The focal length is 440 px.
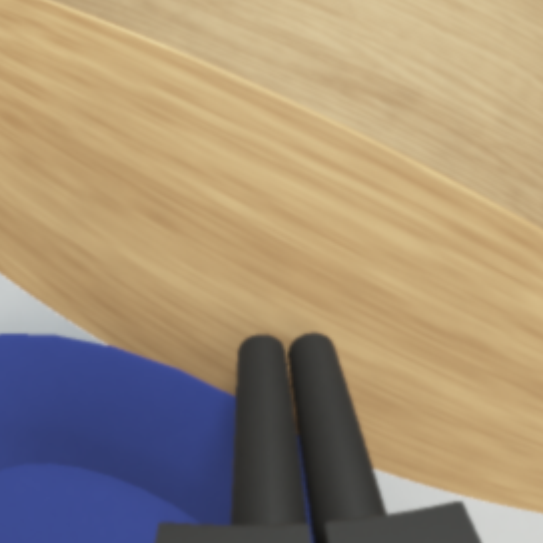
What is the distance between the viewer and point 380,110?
820 mm

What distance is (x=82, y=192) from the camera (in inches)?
5.43

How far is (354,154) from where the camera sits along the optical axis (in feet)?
0.44

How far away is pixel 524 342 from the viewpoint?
130mm

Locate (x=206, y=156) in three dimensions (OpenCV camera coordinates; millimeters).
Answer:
(-21, -36, 136)

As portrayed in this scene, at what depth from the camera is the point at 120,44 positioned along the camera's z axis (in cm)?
13.8

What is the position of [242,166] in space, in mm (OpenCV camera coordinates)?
(-9, -33, 135)

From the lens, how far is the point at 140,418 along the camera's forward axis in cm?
12.3

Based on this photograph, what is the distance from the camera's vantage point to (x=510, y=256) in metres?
0.13

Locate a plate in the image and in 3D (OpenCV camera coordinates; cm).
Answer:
(42,496), at (-7.8, 8.5, 13.2)

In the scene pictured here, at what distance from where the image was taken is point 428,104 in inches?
32.08
